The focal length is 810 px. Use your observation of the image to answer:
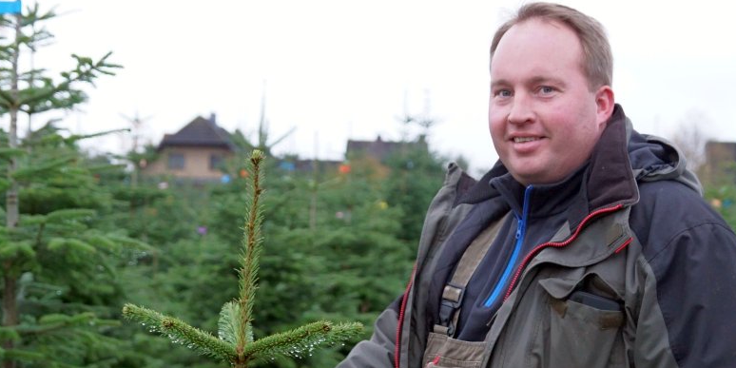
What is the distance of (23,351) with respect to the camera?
466 cm

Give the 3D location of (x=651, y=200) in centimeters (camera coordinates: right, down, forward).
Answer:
(76, 4, 219)

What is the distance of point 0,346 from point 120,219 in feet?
18.3

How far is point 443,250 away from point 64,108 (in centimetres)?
343

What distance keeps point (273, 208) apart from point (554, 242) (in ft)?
15.7

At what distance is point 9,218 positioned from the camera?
5062 millimetres

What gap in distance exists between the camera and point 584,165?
242 centimetres

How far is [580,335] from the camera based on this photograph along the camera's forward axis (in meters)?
2.12

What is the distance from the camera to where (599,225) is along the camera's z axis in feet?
7.20

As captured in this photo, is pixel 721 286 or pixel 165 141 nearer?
pixel 721 286

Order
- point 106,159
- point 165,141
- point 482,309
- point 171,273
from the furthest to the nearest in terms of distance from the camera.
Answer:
point 165,141, point 106,159, point 171,273, point 482,309

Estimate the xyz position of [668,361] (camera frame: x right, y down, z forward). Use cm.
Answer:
(74, 44, 201)

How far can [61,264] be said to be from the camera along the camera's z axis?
17.0 ft

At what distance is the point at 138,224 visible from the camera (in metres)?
10.8

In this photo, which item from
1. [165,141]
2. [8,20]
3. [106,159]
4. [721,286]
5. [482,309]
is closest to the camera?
[721,286]

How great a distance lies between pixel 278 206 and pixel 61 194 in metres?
1.72

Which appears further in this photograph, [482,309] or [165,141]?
[165,141]

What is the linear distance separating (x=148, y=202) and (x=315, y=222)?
284cm

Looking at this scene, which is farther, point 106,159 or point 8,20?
point 106,159

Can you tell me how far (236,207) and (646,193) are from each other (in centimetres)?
485

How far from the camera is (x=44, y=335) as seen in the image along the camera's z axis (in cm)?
500

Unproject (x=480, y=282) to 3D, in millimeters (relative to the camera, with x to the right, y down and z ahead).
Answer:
(352, 309, 2549)

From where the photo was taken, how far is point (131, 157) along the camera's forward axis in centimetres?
835
